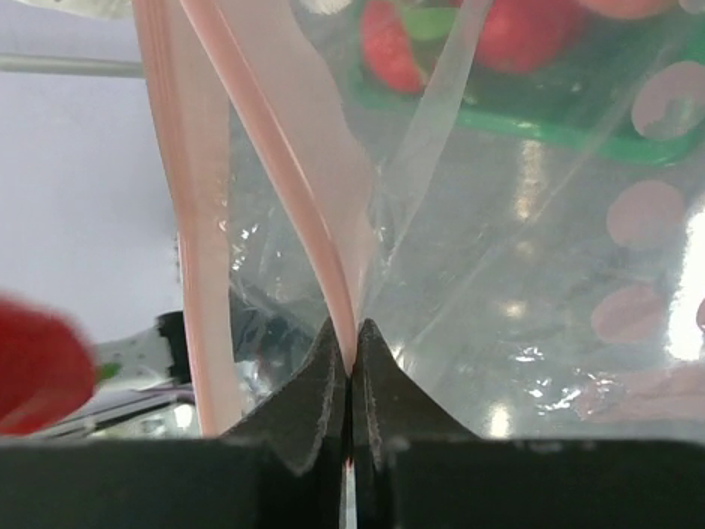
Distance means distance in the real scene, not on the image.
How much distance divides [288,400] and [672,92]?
0.27 meters

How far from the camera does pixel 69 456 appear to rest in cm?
3.4

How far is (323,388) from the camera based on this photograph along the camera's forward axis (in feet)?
0.32

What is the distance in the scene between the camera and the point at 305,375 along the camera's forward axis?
104mm

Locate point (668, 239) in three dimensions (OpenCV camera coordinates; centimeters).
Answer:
(16.8, -1.4, 30.8)

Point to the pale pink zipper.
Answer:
(311, 210)

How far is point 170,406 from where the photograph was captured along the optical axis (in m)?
1.07

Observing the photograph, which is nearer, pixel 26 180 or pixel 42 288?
pixel 26 180

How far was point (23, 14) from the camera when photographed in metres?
0.80

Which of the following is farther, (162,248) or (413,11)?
(162,248)

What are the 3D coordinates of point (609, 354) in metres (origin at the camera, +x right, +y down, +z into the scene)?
(0.151, 0.053, 0.343)

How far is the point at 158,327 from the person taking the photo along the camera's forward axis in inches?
26.94

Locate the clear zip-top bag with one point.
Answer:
[557,294]

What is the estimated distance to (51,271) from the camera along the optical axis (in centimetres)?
92.4

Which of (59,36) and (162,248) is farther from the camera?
(162,248)

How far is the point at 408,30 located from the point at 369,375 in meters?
0.25

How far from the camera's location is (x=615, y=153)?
300mm

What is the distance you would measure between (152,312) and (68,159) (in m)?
0.30

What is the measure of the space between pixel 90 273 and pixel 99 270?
0.047 feet
